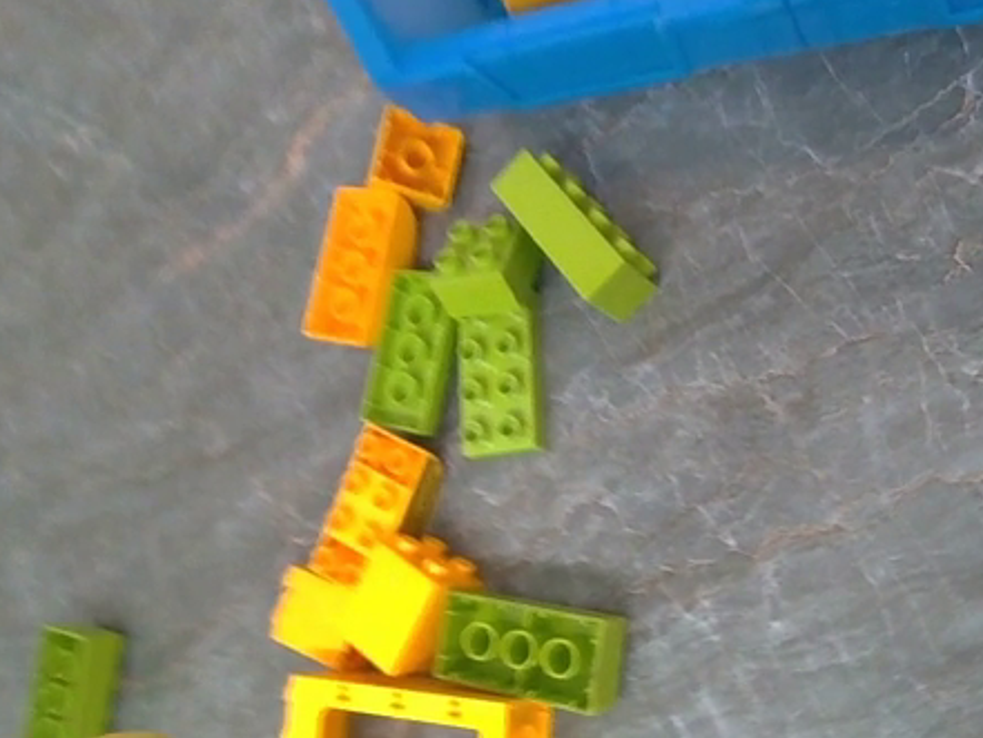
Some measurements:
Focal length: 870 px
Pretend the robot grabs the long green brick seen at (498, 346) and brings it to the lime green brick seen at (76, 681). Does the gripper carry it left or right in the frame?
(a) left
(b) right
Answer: a
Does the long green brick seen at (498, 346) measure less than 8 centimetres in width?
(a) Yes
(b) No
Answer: a
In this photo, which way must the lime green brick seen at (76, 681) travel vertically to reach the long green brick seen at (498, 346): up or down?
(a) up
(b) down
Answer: a
